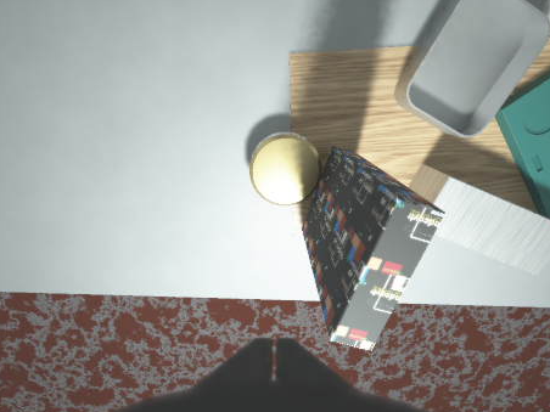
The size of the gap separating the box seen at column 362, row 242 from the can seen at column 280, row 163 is 0.6 centimetres.
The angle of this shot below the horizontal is 72°.
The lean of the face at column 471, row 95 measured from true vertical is 90°.
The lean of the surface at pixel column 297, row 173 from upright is 90°.
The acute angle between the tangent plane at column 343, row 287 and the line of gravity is 0°.
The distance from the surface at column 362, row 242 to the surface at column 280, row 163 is 17.6 centimetres.
